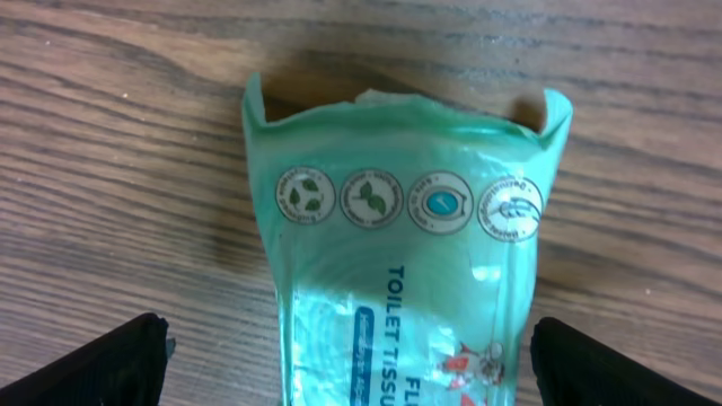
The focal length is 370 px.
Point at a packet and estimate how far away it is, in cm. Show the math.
Position in the image: (402, 182)
Endpoints: (262, 239), (536, 254)
Size in pixels = √((536 - 262)² + (254 - 239)²) = 274 px
Physical size ≈ 6.8 cm
Depth = focal length · physical size / size in pixels = 370 · 6.8 / 274 = 9.2 cm
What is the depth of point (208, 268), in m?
0.118
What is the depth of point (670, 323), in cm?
10.7
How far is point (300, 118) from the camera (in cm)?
8.9
